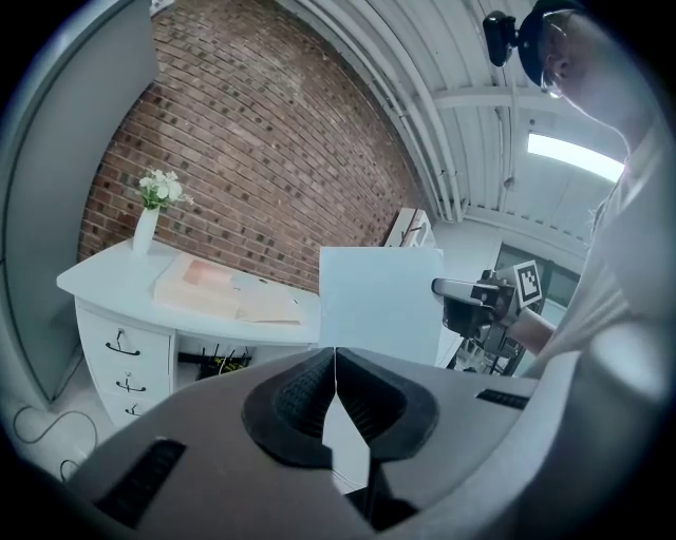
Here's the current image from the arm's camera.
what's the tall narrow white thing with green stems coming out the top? a vase of flowers
What's the distance to the point at 409,197 from the camera position? Roughly is fine. Answer in a sentence. In camera coordinates, the point at 409,197 has a depth of 6 ft.
Kindly provide the distance between the sheet at pixel 379,300 and the point at 260,164. Roughly is fine. Answer in a sentence. The sheet at pixel 379,300 and the point at 260,164 are 3 ft apart.
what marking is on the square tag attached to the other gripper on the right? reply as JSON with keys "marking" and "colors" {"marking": "blocky fiducial-style pattern", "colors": ["black", "white"]}
For the log: distance between the point at 280,281 and the point at 447,206? Roughly is fine. Answer in a sentence. Measured point to point, the point at 280,281 and the point at 447,206 are 8 ft apart.
How far away does the point at 280,281 sit from the point where this was shot? Roughly is fine. Answer in a sentence. Looking through the camera, the point at 280,281 is about 4 ft away.
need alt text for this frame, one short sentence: A wrist-camera view of a gripper by a pale square sheet, with a white desk and a person nearby.
